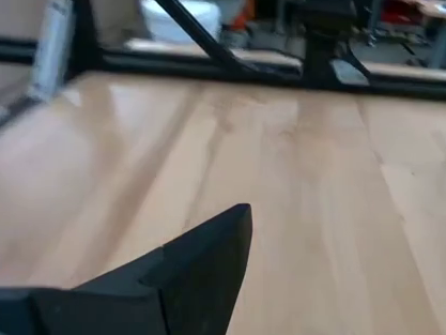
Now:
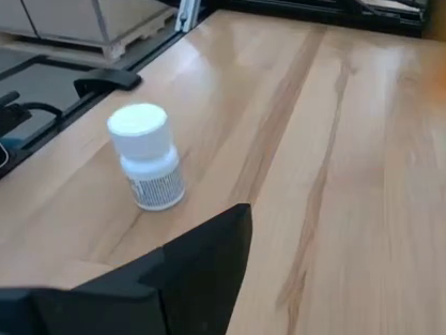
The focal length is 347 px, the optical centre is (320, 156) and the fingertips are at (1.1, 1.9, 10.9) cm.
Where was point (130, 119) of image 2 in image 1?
out of view
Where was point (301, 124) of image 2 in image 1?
[164, 192]
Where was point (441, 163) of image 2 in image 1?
[307, 217]
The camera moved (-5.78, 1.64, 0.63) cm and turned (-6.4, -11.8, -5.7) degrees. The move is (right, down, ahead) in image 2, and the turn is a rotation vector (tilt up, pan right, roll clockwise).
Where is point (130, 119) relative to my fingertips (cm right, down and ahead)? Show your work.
Match in image 1: out of view, so can't triangulate
Depth by eye ~ 20.7 cm
Right of the camera = (x - centre x) * depth / focal length = (130 - 320) * 20.7 / 347 = -11.3 cm
Down from the camera = (y - centre y) * depth / focal length = (119 - 156) * 20.7 / 347 = -2.2 cm
Offset = (right, down, depth) - fingertips = (-11.3, -2.2, 20.7) - (1.1, 1.9, 10.9) = (-12.4, -4.1, 9.8) cm
If I closed now, would that point be between the fingertips? no
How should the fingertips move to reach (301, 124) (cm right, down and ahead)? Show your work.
Match in image 1: (164, 192)
Lens distortion: small
Corrected for the turn = (164, 192) rotated by (6.4, 11.8, 5.7) degrees = (243, 141)
Shift in x = 243 - 301 = -58 px
Pixels from centre = 243 - 320 = -77 px
Depth = (focal length * move right - pixels from centre * move ahead) / shift = (347 * (-5.78) - (-77) * 0.63) / (-58) = (-2005.66 - (-48.51)) / (-58) = -1957.15 / (-58) = 33.7 cm
Right of the camera = (x - centre x) * depth / focal length = (301 - 320) * 33.7 / 347 = -1.8 cm
Down from the camera = (y - centre y) * depth / focal length = (124 - 156) * 33.7 / 347 = -3.1 cm
Offset = (right, down, depth) - fingertips = (-1.8, -3.1, 33.7) - (1.1, 1.9, 10.9) = (-2.9, -5.0, 22.8) cm
If I closed now, would that point be between the fingertips? no
